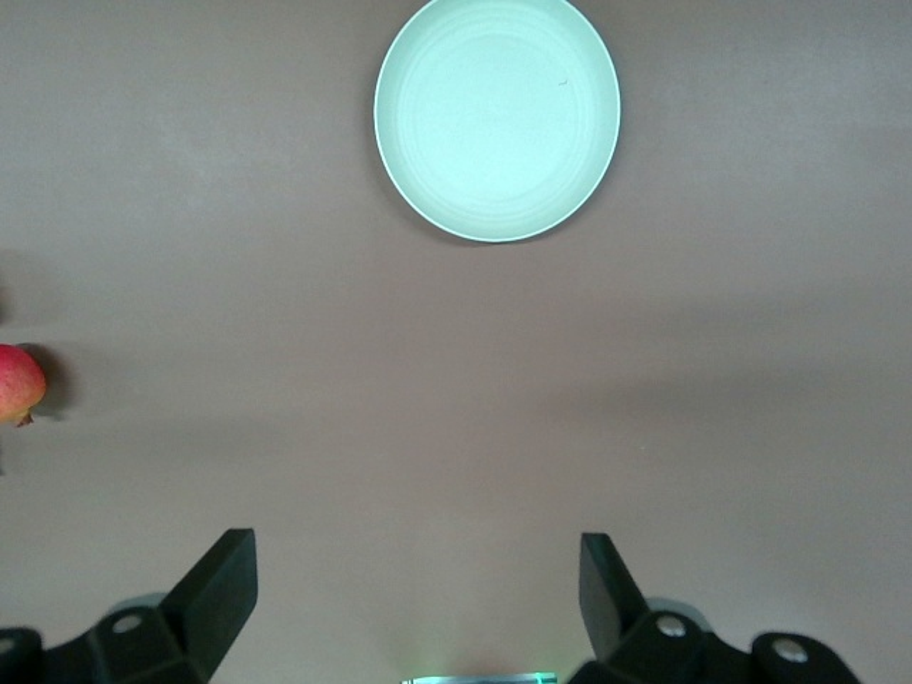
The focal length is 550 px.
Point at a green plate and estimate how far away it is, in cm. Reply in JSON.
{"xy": [498, 116], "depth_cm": 51.9}
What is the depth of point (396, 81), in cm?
50.3
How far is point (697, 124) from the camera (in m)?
0.520
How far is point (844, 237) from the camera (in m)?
0.542
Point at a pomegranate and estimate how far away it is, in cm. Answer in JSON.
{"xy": [16, 385], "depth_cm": 54.0}
